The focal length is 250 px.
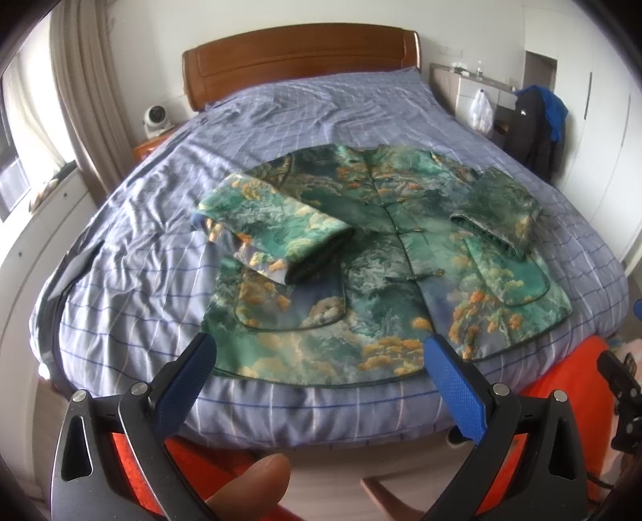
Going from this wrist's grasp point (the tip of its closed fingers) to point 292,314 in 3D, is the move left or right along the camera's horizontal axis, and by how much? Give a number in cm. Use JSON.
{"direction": "left", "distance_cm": 3.0}

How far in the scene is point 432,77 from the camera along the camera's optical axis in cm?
142.2

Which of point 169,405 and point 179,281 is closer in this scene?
point 169,405

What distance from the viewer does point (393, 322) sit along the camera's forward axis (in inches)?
10.42

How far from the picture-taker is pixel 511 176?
20.75 inches

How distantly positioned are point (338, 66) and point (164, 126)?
4.644ft

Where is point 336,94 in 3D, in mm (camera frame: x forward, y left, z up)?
(1211, -108, 1016)

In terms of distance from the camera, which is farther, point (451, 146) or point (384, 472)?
point (451, 146)

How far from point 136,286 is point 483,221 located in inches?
24.04

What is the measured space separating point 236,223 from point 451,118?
1257 millimetres

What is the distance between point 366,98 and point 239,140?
34.04 inches

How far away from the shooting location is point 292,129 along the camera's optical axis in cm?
83.6

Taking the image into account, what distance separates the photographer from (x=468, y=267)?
12.04 inches

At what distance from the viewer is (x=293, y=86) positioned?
1.24 meters

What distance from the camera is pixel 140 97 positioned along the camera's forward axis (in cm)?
130.7

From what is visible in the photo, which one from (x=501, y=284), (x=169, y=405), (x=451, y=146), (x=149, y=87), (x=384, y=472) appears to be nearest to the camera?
(x=169, y=405)

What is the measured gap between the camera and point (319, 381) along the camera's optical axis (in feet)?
0.76

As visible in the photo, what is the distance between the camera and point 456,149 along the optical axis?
2.143 feet

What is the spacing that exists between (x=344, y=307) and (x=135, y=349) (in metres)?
0.31

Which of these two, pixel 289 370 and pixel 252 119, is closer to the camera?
pixel 289 370

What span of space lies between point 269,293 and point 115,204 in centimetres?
71.6

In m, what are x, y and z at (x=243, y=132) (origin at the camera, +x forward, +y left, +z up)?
(0.858, 0.301, 0.536)

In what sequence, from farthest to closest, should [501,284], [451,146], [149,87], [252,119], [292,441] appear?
[149,87]
[252,119]
[451,146]
[501,284]
[292,441]

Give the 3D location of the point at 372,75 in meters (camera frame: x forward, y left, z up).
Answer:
(1.298, -0.367, 1.303)

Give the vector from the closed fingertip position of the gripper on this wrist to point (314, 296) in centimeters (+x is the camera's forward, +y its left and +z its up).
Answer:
(16.8, 0.4, -0.3)

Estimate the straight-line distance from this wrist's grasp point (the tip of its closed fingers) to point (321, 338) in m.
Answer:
0.14

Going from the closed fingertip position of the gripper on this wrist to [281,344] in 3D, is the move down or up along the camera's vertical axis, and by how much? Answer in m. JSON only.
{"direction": "down", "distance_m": 0.052}
